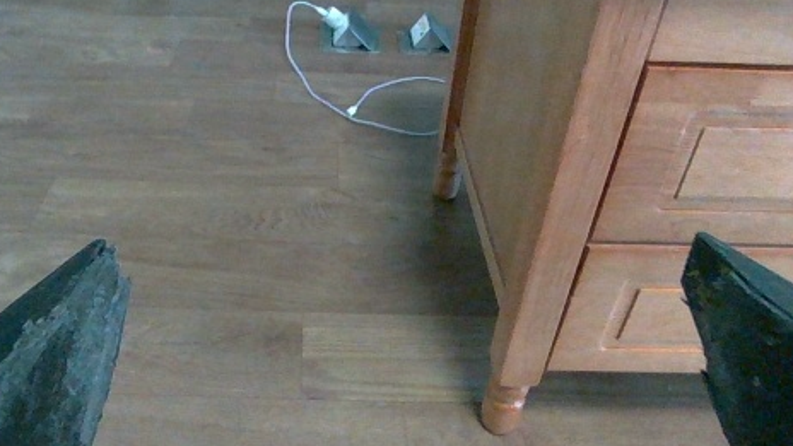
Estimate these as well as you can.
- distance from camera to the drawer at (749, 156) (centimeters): 45.6
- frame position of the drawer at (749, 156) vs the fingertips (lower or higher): higher
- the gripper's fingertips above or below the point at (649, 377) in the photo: above
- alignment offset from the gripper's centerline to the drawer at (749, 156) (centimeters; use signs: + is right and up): 27.5, -17.3
